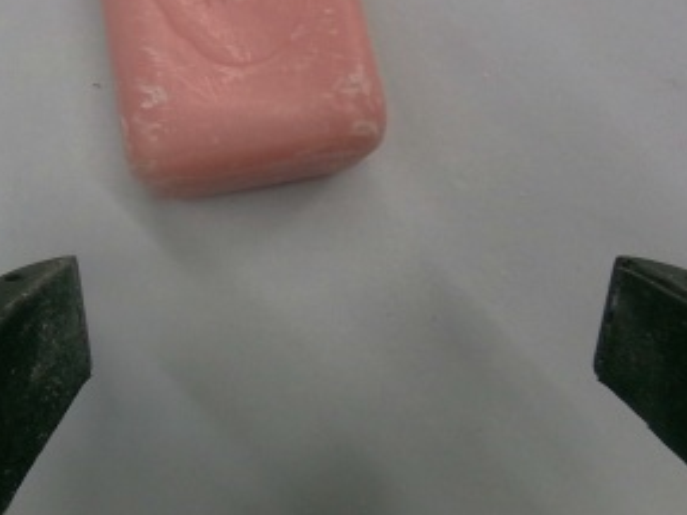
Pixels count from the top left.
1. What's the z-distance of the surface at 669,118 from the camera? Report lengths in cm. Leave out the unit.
14.1
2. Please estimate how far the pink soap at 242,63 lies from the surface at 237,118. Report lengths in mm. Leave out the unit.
11
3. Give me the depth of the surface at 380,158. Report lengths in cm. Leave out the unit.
12.5
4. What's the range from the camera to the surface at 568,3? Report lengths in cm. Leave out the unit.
14.0
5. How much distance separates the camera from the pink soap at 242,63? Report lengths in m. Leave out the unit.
0.094
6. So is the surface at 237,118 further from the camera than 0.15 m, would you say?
Nope
